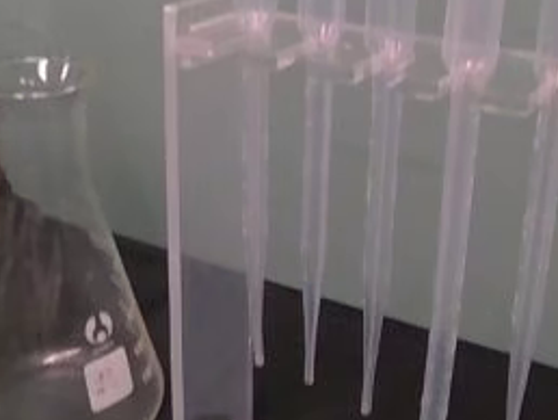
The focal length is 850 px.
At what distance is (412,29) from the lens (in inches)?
8.83

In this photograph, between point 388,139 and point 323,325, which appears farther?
point 323,325

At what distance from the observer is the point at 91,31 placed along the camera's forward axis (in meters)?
0.84

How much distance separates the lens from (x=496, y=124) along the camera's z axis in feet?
2.08

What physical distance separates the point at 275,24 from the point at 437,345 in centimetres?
10.6

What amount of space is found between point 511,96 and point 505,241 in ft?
1.55

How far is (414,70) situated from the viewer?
0.22 metres

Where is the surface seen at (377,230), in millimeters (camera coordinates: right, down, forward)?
(29, 6, 252)

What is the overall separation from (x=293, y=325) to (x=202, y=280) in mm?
159

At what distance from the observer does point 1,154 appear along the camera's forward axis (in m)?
0.31

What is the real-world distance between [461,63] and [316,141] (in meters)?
0.06

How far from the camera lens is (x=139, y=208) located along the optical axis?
0.90 meters

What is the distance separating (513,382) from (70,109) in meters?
0.18

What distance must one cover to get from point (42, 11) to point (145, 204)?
22.1 centimetres

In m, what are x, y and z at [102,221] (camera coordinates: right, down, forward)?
(-0.068, 0.004, 0.339)

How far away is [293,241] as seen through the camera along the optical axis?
0.79m

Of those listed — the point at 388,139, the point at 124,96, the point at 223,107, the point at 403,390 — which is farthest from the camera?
the point at 124,96

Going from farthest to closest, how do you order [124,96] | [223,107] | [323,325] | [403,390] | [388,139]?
[124,96] → [323,325] → [403,390] → [223,107] → [388,139]

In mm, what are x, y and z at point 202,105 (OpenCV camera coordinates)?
(-23, -32, 261)

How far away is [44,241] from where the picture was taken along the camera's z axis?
32.3 cm

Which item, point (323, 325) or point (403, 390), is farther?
point (323, 325)

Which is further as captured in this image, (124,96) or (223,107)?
(124,96)

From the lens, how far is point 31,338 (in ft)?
1.08
